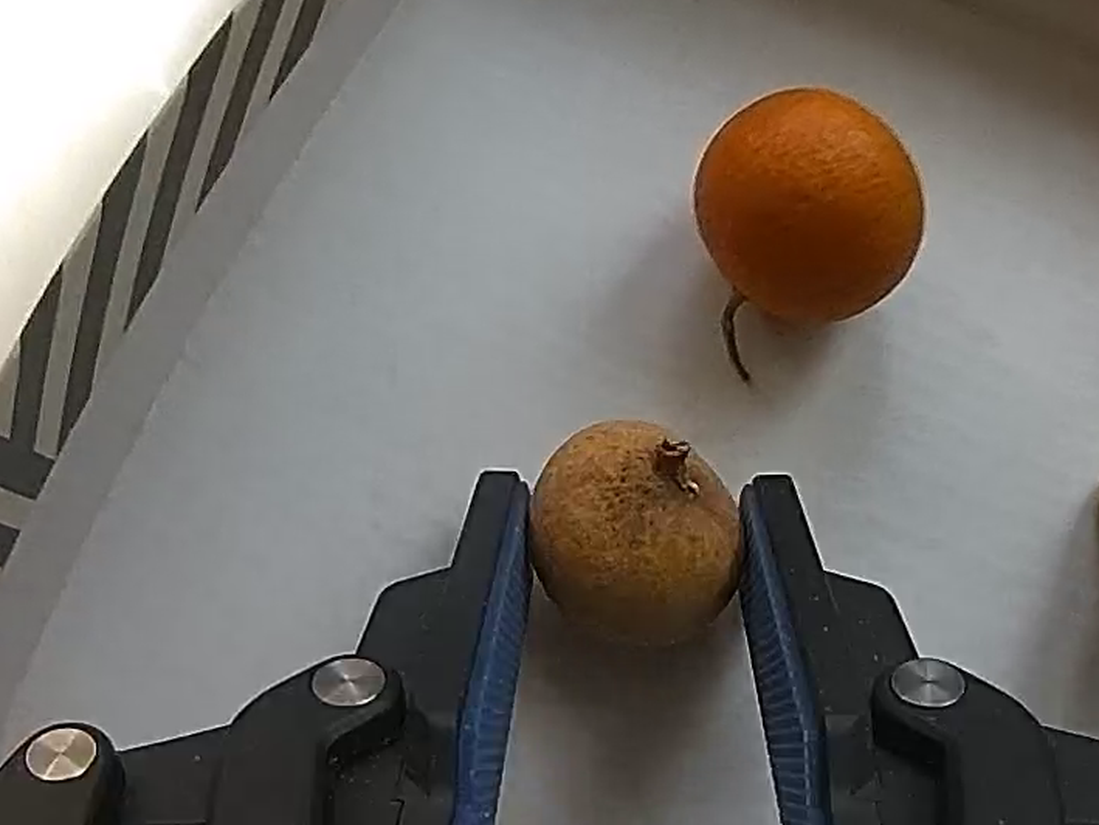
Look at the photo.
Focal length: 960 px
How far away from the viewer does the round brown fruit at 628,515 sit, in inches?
4.2 in

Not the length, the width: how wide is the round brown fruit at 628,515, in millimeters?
24 mm

